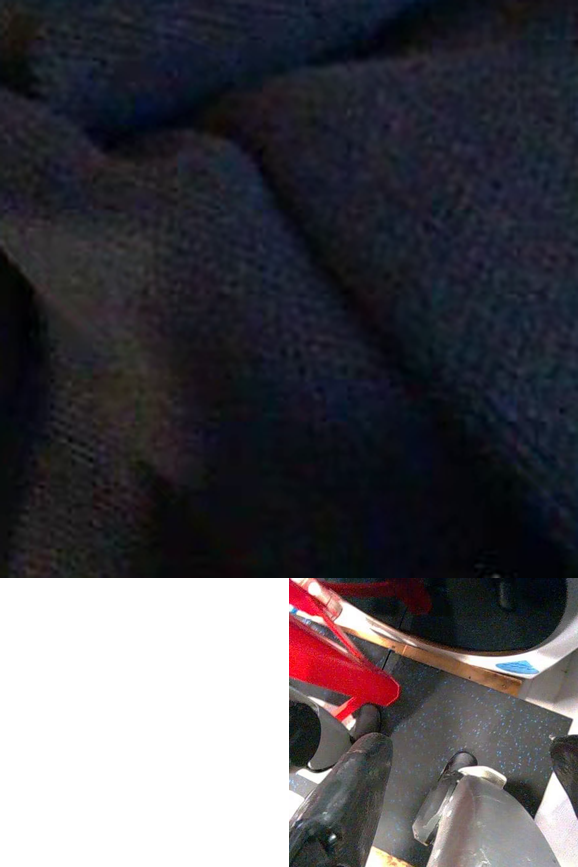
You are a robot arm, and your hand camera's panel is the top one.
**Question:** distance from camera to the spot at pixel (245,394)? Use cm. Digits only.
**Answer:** 7.2

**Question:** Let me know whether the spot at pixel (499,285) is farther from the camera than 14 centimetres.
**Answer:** nope

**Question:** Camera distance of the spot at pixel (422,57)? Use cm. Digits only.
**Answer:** 7.0

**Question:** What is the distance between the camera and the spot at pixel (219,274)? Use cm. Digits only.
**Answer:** 7.1

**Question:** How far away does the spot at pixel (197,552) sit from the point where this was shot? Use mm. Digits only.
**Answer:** 78

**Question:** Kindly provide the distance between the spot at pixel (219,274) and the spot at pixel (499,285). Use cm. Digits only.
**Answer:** 1.9

